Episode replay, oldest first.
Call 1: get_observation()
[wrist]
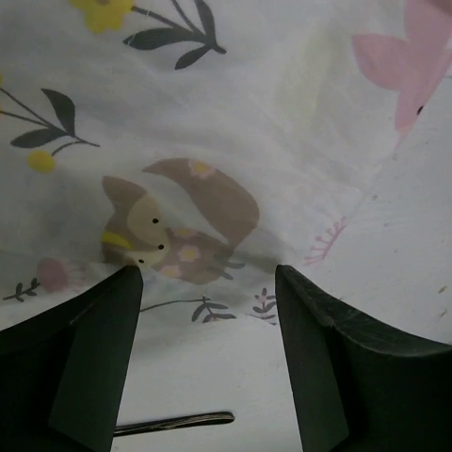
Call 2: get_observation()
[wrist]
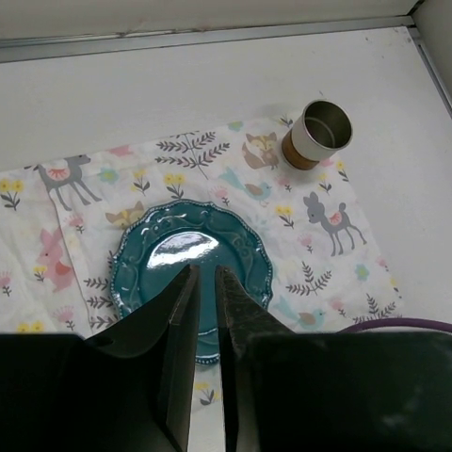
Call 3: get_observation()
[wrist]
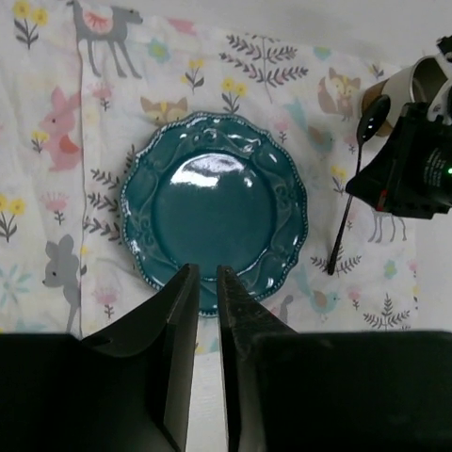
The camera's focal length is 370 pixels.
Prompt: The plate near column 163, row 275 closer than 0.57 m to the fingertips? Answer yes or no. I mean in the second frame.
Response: yes

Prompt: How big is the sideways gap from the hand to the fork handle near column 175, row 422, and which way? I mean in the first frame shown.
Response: 0.021 m left

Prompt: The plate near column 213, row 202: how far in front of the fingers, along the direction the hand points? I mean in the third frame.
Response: 0.183 m

